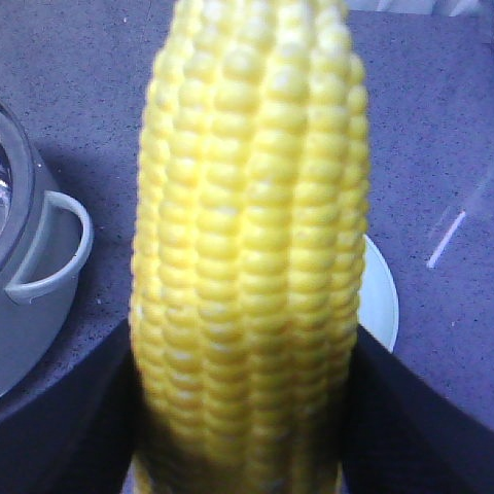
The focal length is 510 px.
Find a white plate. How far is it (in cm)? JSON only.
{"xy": [379, 297], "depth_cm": 40.8}
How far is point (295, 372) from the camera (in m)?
0.09
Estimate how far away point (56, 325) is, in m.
0.37
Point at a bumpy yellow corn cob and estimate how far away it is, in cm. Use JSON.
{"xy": [253, 182], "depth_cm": 8.3}
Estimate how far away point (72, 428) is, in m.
0.07
